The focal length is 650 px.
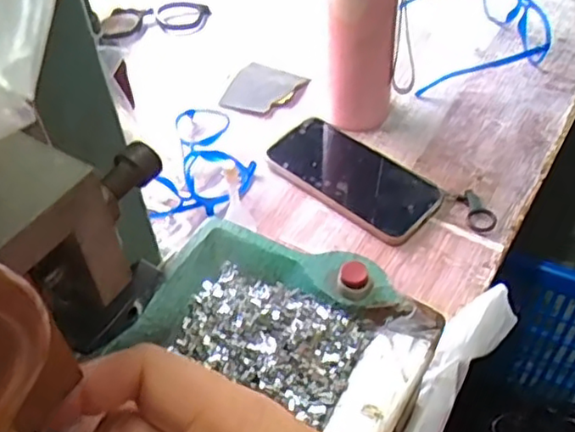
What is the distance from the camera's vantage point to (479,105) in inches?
26.42

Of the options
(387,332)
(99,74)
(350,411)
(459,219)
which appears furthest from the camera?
(459,219)

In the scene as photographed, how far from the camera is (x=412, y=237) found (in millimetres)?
559

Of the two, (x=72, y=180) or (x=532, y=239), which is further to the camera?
(x=532, y=239)

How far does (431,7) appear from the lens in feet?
2.453

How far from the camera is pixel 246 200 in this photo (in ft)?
1.967

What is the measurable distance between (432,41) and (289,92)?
191mm

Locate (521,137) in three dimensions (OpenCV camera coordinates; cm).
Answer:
(22.8, -7.6, 63.0)

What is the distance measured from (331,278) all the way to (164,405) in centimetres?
23.3

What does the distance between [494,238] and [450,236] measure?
3.8 centimetres

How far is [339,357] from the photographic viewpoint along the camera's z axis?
411mm

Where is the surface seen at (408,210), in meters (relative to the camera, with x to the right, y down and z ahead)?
(0.108, -0.005, 0.576)

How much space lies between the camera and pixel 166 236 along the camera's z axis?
55.1 centimetres

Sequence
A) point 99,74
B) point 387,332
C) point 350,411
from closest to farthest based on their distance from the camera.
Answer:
point 99,74 → point 350,411 → point 387,332

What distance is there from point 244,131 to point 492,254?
0.261 m

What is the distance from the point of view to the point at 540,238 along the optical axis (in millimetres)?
1569

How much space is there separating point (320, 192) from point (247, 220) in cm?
8.3

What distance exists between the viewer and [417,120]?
26.17 inches

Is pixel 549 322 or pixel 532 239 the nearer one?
pixel 549 322

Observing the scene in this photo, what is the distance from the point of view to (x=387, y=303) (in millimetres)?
427

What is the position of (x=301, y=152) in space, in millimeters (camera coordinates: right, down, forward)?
(14, -60, 618)

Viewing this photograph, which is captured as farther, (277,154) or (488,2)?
(488,2)
